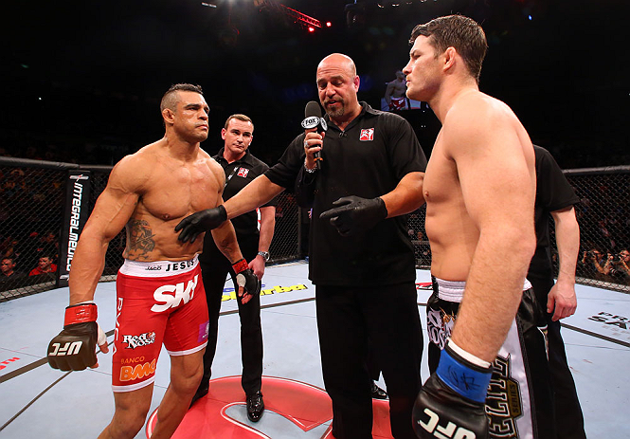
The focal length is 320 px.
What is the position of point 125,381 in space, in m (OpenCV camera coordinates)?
(-0.80, 0.68, 1.34)

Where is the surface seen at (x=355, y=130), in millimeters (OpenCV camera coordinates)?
(210, -458, 1631)

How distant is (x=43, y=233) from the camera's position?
5523 millimetres

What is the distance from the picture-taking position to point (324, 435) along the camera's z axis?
178 centimetres

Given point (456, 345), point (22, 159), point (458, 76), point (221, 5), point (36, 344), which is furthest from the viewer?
point (221, 5)

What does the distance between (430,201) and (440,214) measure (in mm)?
56

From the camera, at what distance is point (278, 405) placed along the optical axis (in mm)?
2076

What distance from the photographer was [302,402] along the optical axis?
6.89 ft

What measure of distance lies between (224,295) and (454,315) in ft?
12.8

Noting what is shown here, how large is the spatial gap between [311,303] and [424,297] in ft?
5.48

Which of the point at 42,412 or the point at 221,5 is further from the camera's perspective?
the point at 221,5

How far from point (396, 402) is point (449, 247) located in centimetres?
86

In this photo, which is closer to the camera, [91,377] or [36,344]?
[91,377]

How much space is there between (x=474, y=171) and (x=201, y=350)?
153 cm

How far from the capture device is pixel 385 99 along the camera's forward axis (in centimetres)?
1209

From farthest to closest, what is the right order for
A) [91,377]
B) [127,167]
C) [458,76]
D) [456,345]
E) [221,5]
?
[221,5], [91,377], [127,167], [458,76], [456,345]

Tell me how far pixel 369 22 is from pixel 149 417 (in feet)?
34.6

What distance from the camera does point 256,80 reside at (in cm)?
1279

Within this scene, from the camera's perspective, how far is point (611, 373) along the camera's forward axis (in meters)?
2.37

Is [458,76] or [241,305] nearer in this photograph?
[458,76]

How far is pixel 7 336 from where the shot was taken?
300 cm

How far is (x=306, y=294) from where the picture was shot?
15.1ft

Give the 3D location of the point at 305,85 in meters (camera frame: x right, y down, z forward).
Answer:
(-0.40, -5.58, 13.23)
